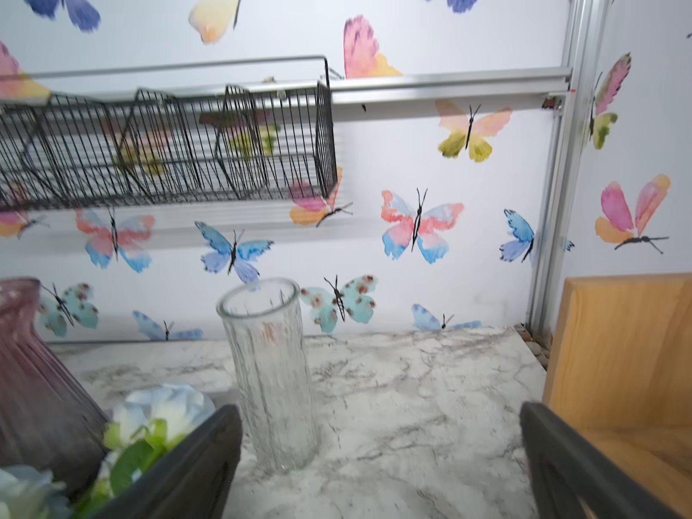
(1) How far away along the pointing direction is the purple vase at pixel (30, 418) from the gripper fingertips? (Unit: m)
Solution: 0.114
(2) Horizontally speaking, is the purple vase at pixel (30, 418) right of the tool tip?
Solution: no
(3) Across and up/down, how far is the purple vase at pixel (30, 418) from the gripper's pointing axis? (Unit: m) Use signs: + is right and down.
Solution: -0.321, 0.158
